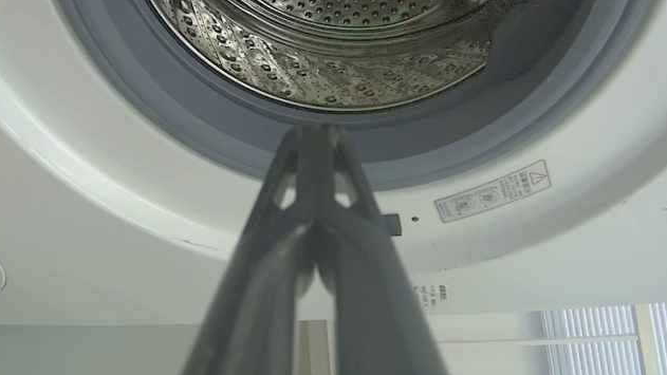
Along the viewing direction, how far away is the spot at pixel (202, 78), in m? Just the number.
0.403
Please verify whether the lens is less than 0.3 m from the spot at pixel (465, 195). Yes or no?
no
